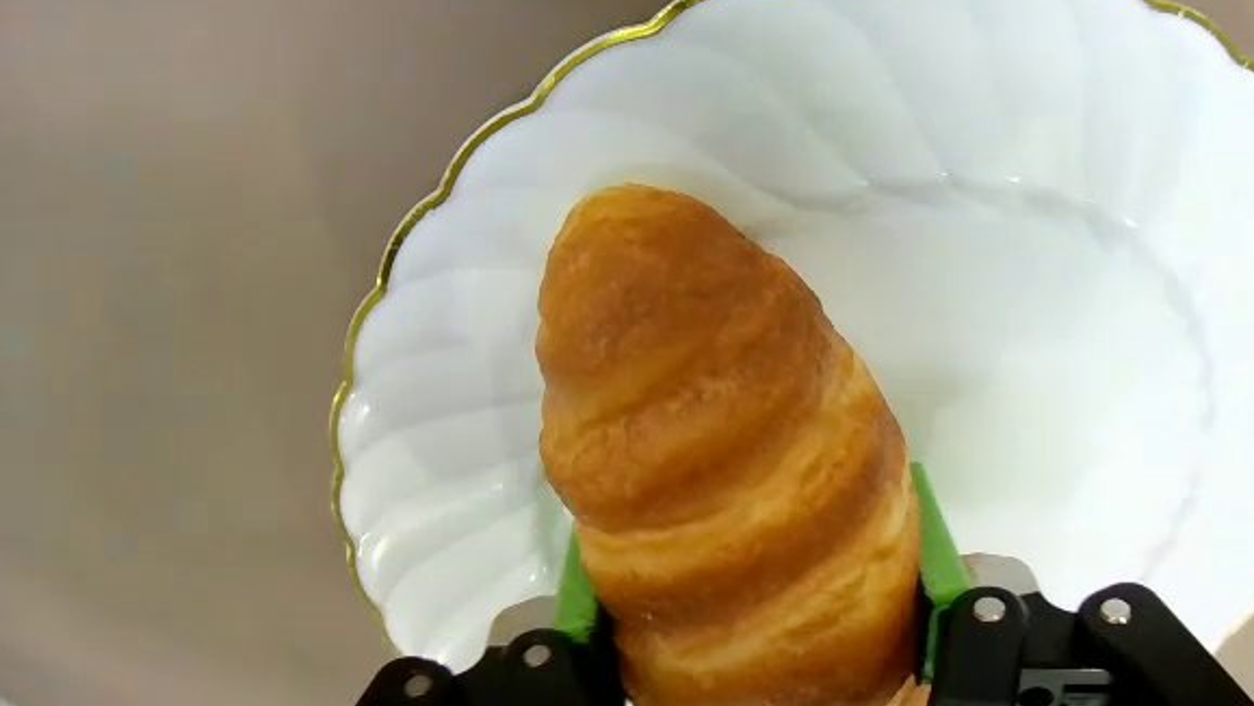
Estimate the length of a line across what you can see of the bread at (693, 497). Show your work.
Physical size ≈ 5.1 cm
Endpoints: (574, 540), (898, 424)
Size in the image = √((898 - 574)² + (540 - 424)²) = 344 px
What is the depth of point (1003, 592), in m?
0.097
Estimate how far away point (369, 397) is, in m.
0.130
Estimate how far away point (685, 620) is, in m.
0.103
